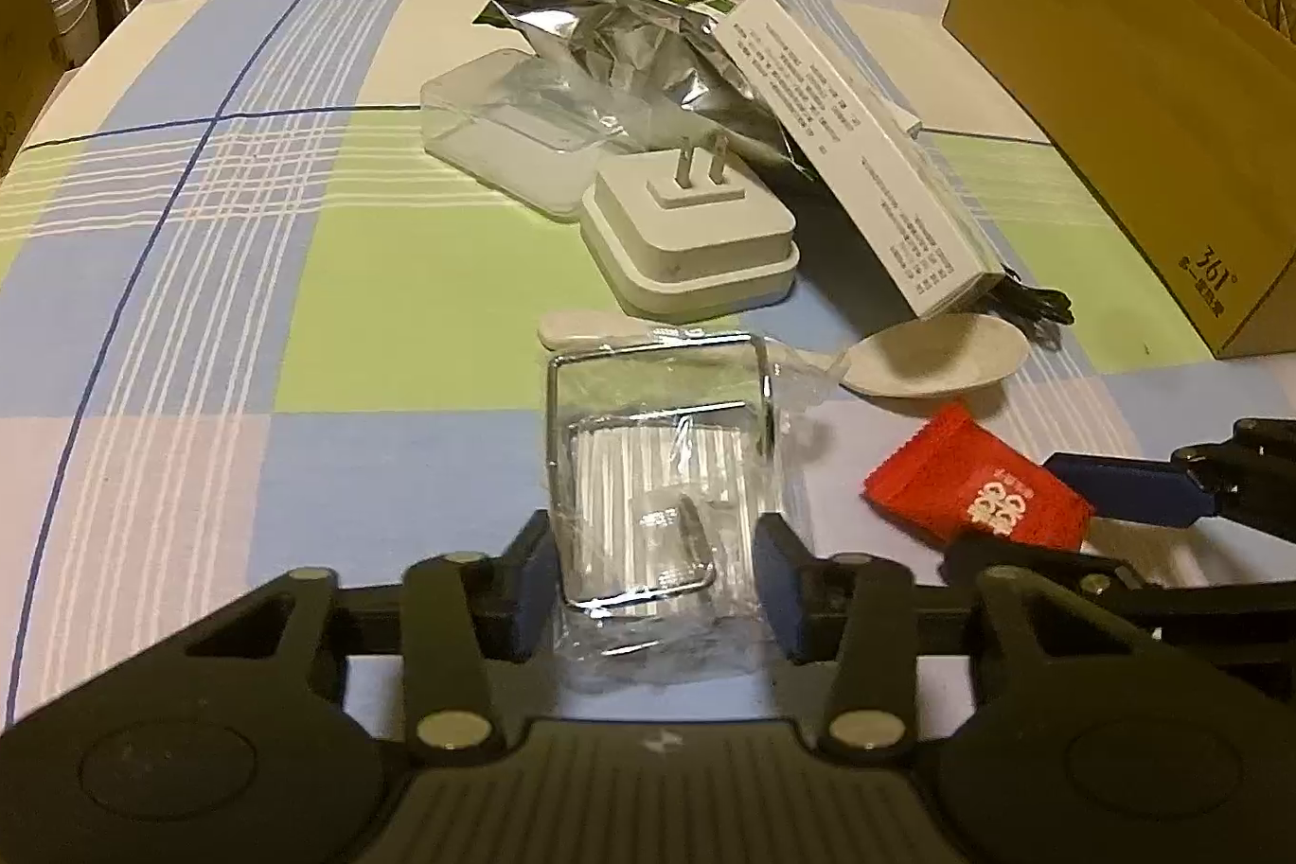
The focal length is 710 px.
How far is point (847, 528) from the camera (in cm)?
18.8
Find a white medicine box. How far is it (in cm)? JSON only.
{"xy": [857, 150], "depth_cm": 20.4}
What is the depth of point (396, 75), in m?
0.31
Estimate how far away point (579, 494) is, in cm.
15.2
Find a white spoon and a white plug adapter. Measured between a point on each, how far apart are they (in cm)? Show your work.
White spoon: at (933, 358), depth ≈ 22.0 cm
White plug adapter: at (690, 235), depth ≈ 21.8 cm
Difference in the image plane ≈ 8.9 cm
Depth difference = 22.0 - 21.8 = 0.2 cm
Distance = sqrt(difference in the image plane^2 + depth difference^2) = sqrt(8.9^2 + 0.2^2) = 8.9 cm
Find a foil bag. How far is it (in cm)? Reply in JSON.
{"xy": [629, 35], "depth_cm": 26.7}
